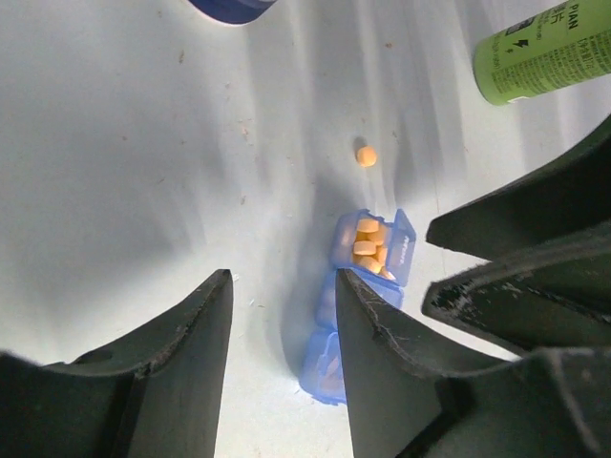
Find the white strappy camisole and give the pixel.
This photo doesn't show any white strappy camisole.
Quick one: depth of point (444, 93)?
Roughly 10.6 inches from the viewpoint.
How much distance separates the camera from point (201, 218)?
The camera is 6.4 inches from point (201, 218).
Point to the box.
(329, 358)
